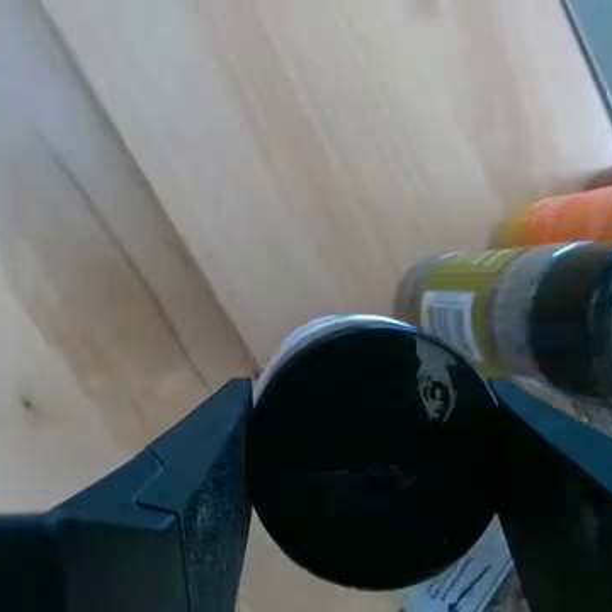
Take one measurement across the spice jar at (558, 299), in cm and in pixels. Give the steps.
Physical span ≈ 4.0 cm
Edges: (558, 245), (558, 390)
Apparent span = 390 − 245 = 145 px
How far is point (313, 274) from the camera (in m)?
0.218
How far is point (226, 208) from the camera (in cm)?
20.7
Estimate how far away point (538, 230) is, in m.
0.213
